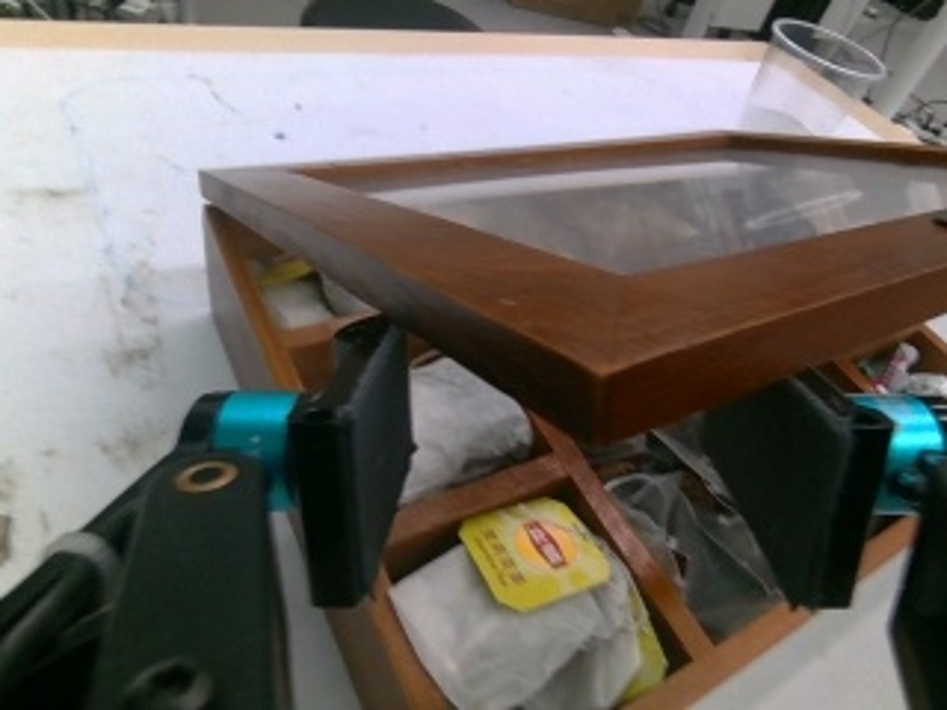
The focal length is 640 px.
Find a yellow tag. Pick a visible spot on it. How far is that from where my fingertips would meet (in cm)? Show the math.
Where the fingertips would meet: at (560, 366), depth ≈ 11.2 cm
Yellow tag: at (537, 554), depth ≈ 15.7 cm
Ahead = object depth - fingertip depth = 15.7 - 11.2 = 4.5 cm
Right of the fingertips ≈ -0.2 cm
Down from the fingertips ≈ 4.7 cm
Distance = sqrt(ahead^2 + right^2 + down^2) = sqrt(4.5^2 + (-0.2)^2 + 4.7^2) = 6.5 cm
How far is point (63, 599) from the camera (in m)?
0.061
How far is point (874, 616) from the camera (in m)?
0.233
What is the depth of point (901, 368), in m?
0.254
